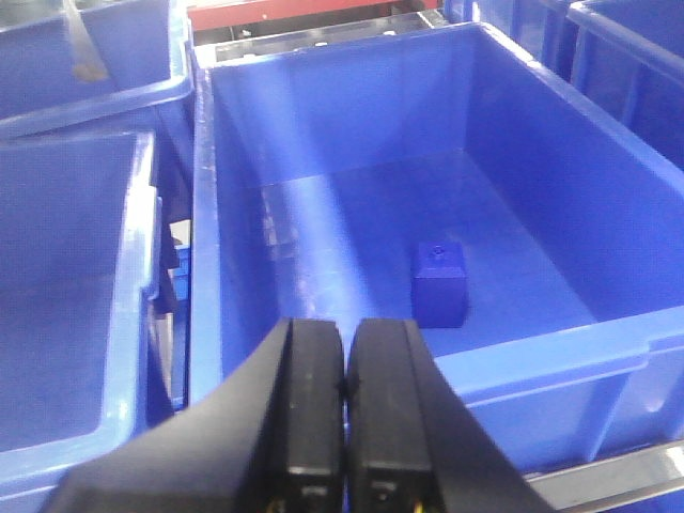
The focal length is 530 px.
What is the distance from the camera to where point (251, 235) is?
607 millimetres

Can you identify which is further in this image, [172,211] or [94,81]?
[94,81]

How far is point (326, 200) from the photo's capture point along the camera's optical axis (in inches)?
26.54

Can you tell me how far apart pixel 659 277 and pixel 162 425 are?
1.385ft

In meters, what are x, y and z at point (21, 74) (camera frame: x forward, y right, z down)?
(0.782, -0.450, -0.236)

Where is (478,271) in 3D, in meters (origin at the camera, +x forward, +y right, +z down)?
(0.552, 0.155, 0.039)

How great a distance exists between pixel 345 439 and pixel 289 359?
2.3 centimetres

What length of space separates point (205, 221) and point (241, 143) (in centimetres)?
29.8

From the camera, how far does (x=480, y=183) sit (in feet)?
2.193

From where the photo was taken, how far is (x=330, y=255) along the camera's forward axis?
1.948 ft

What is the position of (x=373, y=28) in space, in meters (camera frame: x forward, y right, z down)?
(1.114, 0.093, -0.434)

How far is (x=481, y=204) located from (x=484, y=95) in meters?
0.132

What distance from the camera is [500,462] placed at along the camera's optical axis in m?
0.071

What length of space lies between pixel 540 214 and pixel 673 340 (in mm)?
286

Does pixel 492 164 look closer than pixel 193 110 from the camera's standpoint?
No

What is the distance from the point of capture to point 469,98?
680 millimetres

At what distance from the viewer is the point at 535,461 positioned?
0.369 m

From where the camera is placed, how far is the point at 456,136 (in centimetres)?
71.4

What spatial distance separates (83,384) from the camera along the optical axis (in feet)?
1.585

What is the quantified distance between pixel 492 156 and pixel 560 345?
0.405m

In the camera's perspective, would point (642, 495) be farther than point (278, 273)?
No

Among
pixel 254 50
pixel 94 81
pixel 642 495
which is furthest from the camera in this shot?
pixel 254 50

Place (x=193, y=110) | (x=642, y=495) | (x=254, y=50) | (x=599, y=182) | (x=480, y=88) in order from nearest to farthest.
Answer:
1. (x=642, y=495)
2. (x=599, y=182)
3. (x=193, y=110)
4. (x=480, y=88)
5. (x=254, y=50)
